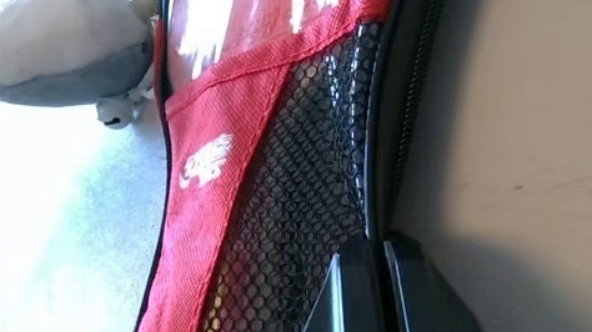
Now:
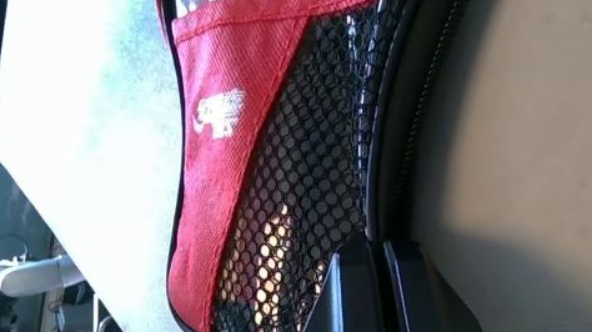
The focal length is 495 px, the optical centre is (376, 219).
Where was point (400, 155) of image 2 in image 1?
moved
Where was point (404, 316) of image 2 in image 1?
on the gripper
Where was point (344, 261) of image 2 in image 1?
on the gripper
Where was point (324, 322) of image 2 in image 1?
on the gripper
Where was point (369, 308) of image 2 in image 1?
on the gripper
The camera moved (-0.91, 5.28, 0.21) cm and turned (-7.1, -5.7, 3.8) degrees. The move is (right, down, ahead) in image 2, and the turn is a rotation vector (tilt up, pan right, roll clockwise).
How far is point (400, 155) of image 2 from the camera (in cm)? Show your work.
Match in image 1: it moved, so can't triangulate
Depth ≈ 13.1 cm
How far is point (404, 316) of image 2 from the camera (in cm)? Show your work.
Match in image 1: it moves with the camera, so can't triangulate
Depth ≈ 9.9 cm
